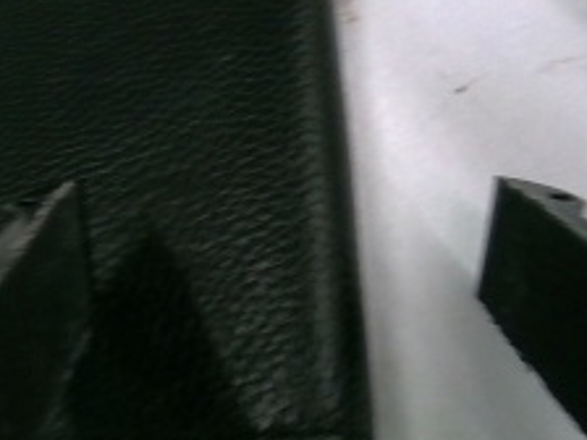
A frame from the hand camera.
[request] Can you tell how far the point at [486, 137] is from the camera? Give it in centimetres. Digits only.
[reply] 12.0
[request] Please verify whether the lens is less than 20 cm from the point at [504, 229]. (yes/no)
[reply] yes
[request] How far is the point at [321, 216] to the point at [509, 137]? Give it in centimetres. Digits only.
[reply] 4.7
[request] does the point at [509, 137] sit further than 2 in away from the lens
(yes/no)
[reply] yes
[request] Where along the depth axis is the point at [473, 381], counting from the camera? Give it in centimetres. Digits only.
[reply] 10.0
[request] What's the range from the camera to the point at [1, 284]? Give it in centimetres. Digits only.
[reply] 6.4
